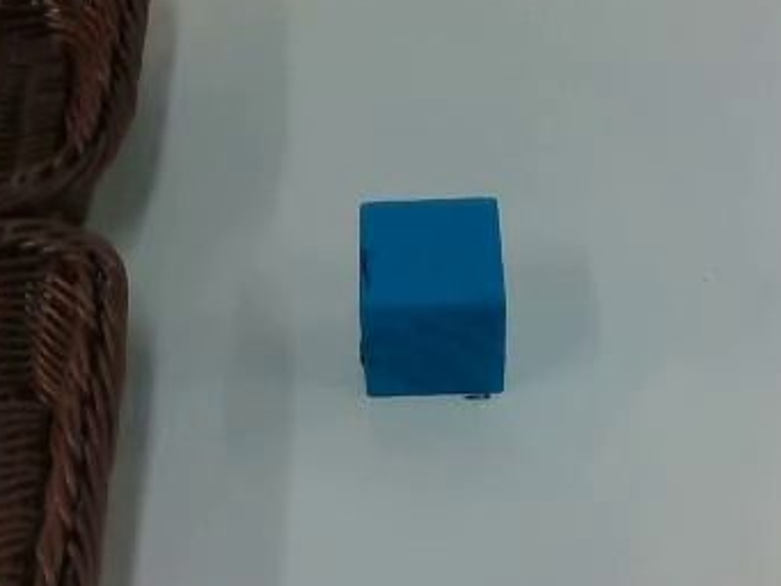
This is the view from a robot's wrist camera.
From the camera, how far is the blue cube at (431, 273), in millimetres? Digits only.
459
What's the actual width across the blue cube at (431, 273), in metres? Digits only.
0.047
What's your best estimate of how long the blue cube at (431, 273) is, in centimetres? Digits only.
6.7
